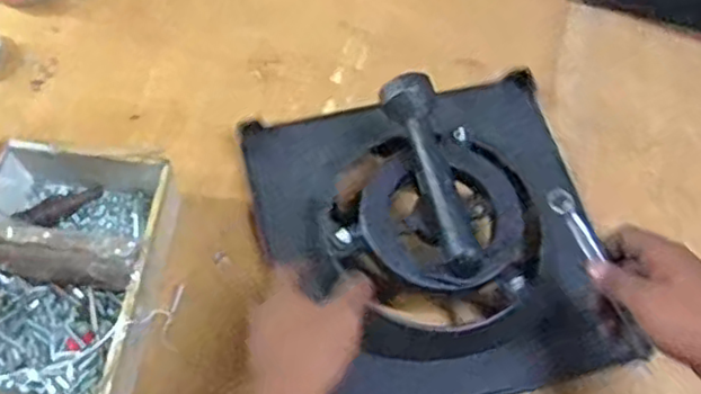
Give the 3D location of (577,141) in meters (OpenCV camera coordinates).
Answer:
(0.225, -0.056, 0.749)

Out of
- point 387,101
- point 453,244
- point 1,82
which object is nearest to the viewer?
point 453,244

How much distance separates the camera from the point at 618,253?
55.1cm

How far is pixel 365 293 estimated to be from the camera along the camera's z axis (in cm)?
54.9

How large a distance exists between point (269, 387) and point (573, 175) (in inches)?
15.52

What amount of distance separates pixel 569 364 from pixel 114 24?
55.6 cm

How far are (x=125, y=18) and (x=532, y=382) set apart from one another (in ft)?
1.772

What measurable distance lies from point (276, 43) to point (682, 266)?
457mm

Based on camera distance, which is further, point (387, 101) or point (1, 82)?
point (1, 82)

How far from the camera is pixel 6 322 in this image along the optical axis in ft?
1.971

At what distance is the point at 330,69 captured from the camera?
2.532 feet

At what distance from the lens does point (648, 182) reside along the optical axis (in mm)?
748

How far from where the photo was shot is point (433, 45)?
0.795 m

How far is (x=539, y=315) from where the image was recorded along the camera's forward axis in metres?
0.615

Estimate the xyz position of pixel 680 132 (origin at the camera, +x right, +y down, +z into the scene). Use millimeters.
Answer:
(337, -67, 776)

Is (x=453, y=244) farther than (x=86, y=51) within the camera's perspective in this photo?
No

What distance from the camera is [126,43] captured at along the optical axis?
759 mm

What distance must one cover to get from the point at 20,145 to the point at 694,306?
0.531m

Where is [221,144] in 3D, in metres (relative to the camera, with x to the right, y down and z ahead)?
(-0.126, -0.051, 0.710)

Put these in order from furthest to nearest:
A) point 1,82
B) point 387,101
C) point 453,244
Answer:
point 1,82, point 387,101, point 453,244

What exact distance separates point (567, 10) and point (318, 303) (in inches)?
19.24

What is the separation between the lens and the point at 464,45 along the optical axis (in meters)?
0.797
